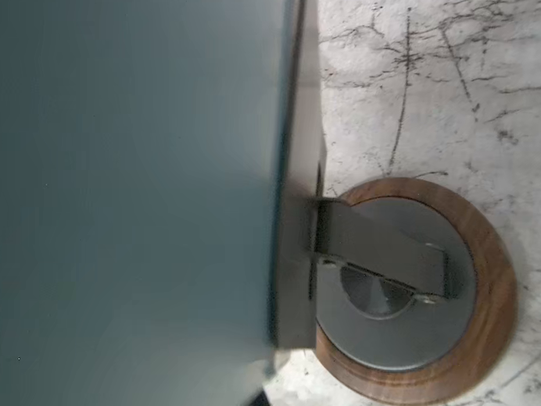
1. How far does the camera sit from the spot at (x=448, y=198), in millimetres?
189 millimetres
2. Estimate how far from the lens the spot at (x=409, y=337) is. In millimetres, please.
176 millimetres
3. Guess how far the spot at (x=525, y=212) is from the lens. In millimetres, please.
177 millimetres
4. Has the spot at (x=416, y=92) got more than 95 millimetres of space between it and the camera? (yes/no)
Yes
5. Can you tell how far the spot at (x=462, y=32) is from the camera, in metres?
0.215 metres
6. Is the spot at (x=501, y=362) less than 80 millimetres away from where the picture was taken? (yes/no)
No
